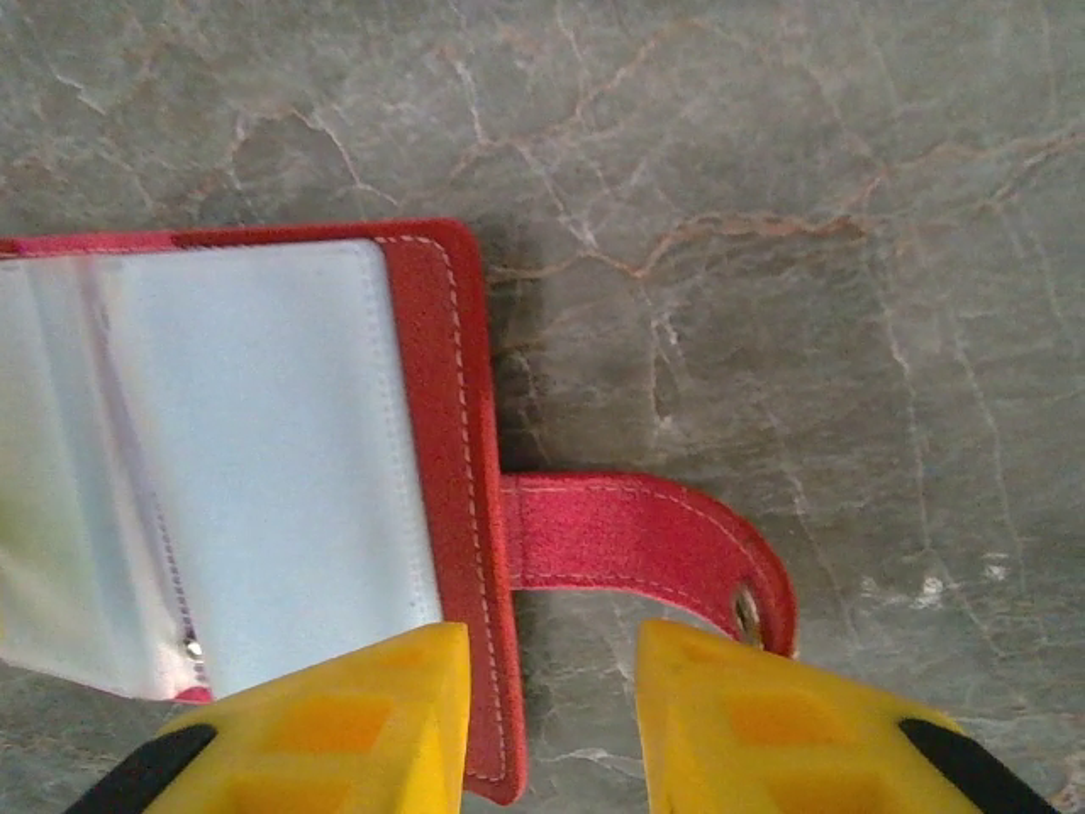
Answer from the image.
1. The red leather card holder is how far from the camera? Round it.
10 centimetres
